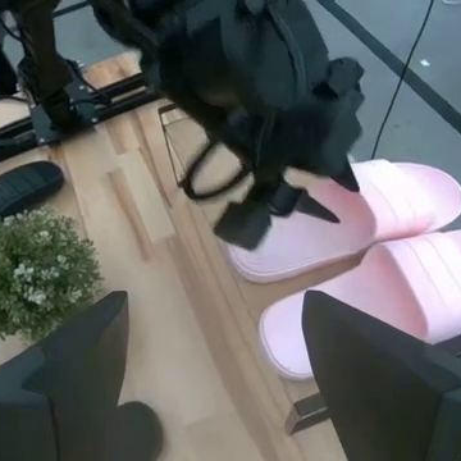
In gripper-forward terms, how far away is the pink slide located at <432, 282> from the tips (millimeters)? 219 millimetres more.
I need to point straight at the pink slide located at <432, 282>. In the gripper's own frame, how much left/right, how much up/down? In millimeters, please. It's 204 millimetres to the right and 107 millimetres down in the gripper's frame.
